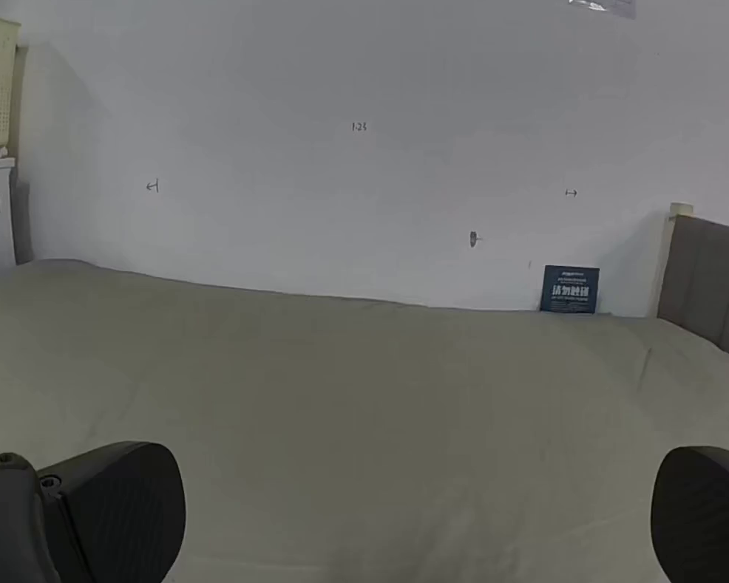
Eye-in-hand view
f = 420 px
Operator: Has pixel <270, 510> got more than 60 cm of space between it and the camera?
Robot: No.
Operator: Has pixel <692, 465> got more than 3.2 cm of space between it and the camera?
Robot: Yes.
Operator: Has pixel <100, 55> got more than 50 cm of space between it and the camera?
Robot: Yes.
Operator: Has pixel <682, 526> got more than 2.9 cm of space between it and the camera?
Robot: Yes.
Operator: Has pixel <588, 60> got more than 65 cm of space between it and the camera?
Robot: Yes.
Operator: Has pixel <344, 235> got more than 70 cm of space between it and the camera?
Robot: Yes.
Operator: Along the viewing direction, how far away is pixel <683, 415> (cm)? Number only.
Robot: 53.6
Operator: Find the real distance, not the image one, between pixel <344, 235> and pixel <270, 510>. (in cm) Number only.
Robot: 82.9
